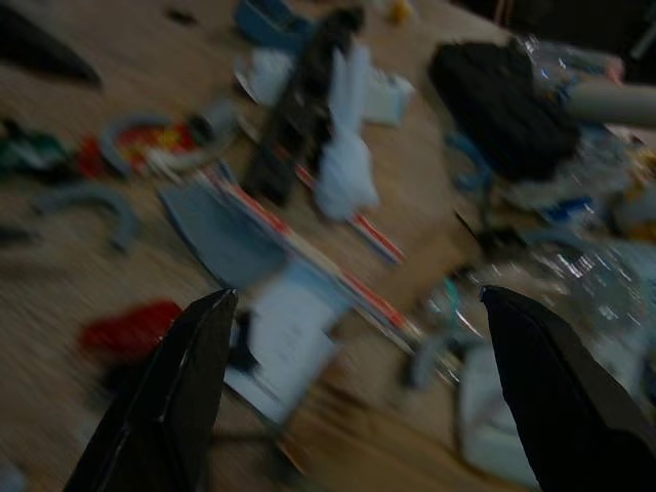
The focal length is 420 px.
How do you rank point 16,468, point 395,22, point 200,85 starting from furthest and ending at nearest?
point 395,22
point 200,85
point 16,468

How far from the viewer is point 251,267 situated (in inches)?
9.24

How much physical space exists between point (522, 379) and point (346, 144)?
203mm

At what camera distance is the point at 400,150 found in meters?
0.336

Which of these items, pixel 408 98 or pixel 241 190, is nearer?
pixel 241 190

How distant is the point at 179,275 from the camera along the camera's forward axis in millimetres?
228

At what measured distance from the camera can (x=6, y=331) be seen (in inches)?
7.62

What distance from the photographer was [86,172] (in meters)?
0.265

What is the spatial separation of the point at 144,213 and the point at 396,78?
235 mm

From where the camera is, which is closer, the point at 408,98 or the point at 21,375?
the point at 21,375

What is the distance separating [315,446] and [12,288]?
169 mm

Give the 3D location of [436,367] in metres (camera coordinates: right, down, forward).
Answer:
(0.055, 0.067, 0.216)

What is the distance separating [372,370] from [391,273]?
0.196ft

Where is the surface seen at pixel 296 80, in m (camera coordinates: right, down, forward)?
(-0.025, -0.118, 0.311)

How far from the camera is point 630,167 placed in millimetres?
283

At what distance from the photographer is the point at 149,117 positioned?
29.8 centimetres

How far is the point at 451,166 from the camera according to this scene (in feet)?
1.098

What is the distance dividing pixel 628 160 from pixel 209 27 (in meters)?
0.383

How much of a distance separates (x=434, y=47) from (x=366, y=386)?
41.0 cm

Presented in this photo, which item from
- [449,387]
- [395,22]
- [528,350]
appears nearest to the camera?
[528,350]

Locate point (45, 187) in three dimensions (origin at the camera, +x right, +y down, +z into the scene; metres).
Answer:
(-0.173, -0.031, 0.252)

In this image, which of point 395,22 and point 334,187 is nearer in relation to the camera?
point 334,187

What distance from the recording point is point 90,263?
224 millimetres
